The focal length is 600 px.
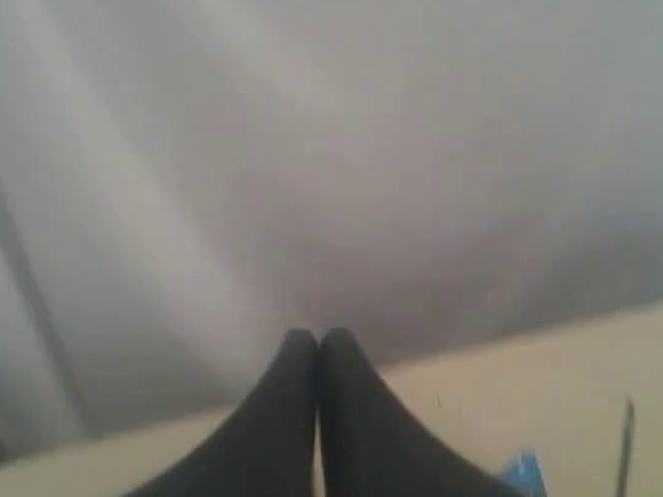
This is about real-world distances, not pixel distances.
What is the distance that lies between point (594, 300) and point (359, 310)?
43.0 cm

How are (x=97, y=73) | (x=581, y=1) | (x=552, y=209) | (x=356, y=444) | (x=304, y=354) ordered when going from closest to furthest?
(x=356, y=444)
(x=304, y=354)
(x=97, y=73)
(x=581, y=1)
(x=552, y=209)

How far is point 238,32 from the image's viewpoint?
2.300 feet

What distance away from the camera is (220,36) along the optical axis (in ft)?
2.290

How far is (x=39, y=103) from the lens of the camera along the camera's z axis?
2.207ft

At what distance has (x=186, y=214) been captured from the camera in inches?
31.51

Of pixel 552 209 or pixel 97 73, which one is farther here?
pixel 552 209

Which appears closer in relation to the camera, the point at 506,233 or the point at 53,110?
the point at 53,110

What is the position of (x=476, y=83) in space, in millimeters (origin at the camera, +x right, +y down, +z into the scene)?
(194, -222, 808)

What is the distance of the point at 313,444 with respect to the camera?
0.269ft

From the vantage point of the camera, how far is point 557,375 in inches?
29.23

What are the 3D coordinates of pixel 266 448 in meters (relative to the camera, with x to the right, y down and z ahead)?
(-0.008, 0.024, 0.074)

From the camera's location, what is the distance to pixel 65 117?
2.268ft

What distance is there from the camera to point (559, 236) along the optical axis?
0.985 metres

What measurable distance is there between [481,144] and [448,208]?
0.351 feet

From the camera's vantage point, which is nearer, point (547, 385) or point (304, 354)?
point (304, 354)

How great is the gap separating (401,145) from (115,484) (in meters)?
0.542

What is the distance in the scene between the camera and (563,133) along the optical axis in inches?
34.64

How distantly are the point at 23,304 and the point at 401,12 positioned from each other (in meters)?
0.605

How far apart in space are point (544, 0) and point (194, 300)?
2.009 feet

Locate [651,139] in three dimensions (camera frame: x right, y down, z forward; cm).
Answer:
(47.9, -16.4, 91.7)

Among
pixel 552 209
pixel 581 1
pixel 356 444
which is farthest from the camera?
pixel 552 209

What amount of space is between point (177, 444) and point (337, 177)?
393 mm
